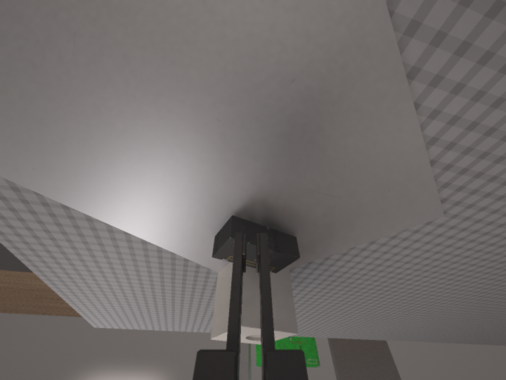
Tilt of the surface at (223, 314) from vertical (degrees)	0°
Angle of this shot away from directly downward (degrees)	45°
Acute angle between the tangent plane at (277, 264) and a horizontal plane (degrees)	0°
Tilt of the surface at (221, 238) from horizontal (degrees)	90°
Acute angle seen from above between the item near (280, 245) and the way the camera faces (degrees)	59°
